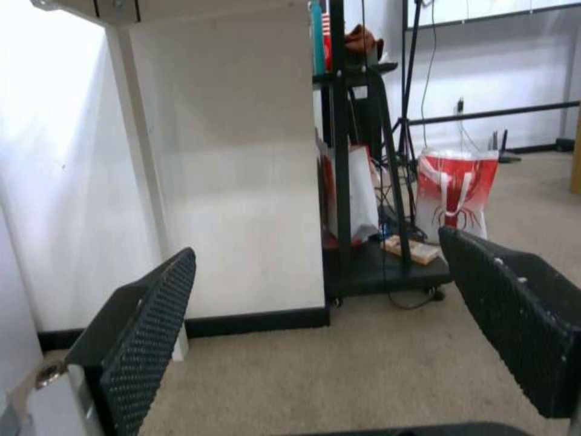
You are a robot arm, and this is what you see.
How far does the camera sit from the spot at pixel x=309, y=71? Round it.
0.76 meters.
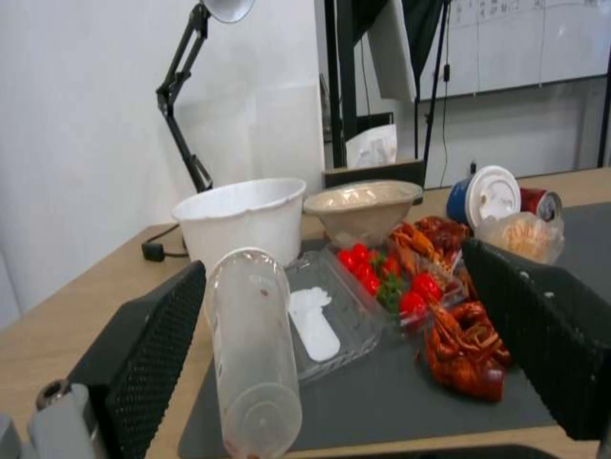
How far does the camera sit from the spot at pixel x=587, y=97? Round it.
2.72 meters.
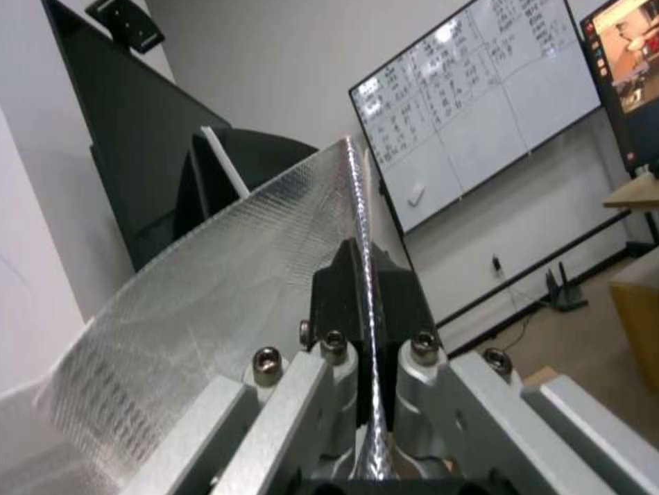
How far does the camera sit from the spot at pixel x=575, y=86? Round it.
2.23 meters.
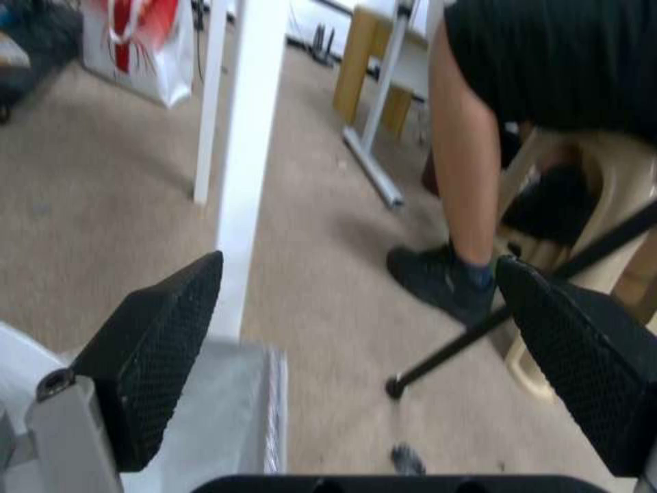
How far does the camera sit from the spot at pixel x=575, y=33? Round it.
0.54 meters.
